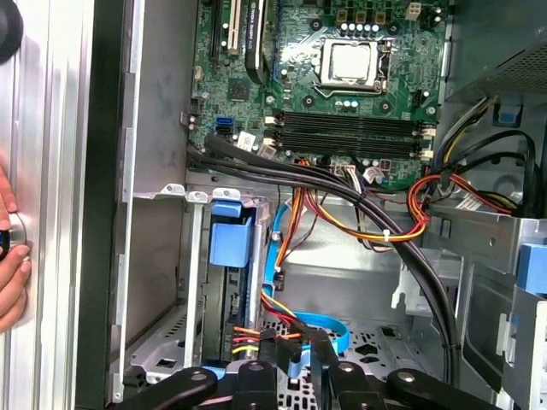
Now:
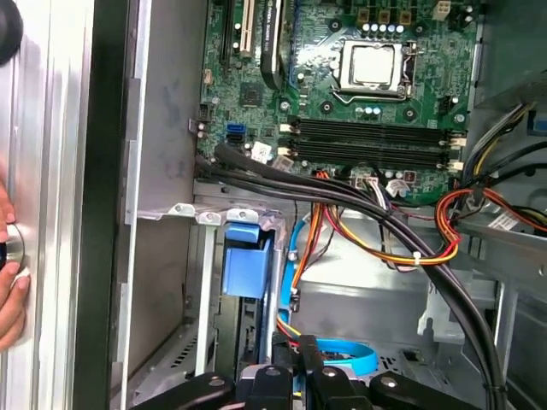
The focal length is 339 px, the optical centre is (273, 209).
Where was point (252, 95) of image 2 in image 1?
[240, 90]
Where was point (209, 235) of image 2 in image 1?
[197, 212]
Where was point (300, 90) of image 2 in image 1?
[284, 85]
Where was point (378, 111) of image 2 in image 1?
[356, 104]
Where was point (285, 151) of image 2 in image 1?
[270, 142]
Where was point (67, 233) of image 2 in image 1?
[67, 221]
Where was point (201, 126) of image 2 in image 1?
[192, 119]
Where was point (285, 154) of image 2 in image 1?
[270, 144]
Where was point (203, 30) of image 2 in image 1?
[194, 29]
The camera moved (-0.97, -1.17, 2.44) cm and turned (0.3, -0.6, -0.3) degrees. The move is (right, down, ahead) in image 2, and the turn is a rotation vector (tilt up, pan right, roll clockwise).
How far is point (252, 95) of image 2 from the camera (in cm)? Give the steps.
Same point in image 1: (240, 90)
Lens distortion: small
Corrected for the turn = (240, 90) rotated by (-0.3, 0.6, 0.3) degrees = (244, 92)
Parallax in x = 244 - 252 = -8 px, too small to triangulate
Depth by eye ≈ 31.6 cm
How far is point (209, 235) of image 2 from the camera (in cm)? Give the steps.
Same point in image 1: (197, 212)
Lens distortion: small
Corrected for the turn = (197, 212) rotated by (-0.3, 0.6, 0.3) degrees = (201, 213)
Parallax in y = 213 - 235 = -22 px
Pixels from centre = 213 - 209 = 4 px
Depth = (focal length * move down - pixels from centre * move ahead) / parallax = (339 * (-1.17) - 4 * 2.44) / (-22) = (-396.63 - 9.76) / (-22) = -406.39 / (-22) = 18.5 cm
